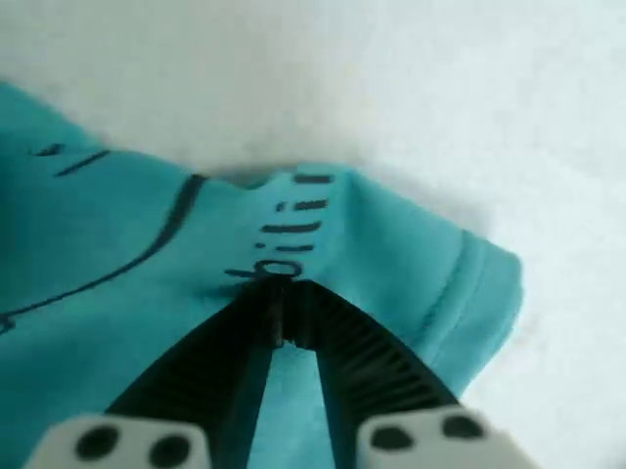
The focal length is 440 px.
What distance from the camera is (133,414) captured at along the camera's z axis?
8.2 cm

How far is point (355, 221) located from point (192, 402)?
64 mm

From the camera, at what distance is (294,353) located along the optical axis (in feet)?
0.431

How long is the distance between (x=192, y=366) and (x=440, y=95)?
93 mm

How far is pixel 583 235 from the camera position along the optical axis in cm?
13.5

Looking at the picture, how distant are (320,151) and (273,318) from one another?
4.7 cm

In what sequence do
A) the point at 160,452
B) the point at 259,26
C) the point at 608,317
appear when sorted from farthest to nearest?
the point at 608,317 > the point at 259,26 > the point at 160,452

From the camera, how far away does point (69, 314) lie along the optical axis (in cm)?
12.4

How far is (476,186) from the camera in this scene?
12.8 cm

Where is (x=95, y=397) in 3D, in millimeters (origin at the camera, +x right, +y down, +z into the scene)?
(-67, 48, 131)

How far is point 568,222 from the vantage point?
13.3 centimetres

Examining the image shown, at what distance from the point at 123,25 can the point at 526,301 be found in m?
0.138

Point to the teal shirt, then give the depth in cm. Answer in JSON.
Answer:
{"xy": [118, 254], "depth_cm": 12.0}

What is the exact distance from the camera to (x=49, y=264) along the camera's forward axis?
0.119m

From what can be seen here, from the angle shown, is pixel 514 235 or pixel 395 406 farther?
pixel 514 235

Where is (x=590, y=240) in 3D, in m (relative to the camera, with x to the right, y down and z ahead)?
(0.082, 0.002, 0.136)

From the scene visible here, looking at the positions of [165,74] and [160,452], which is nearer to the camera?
[160,452]

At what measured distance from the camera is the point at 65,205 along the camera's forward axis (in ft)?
0.378
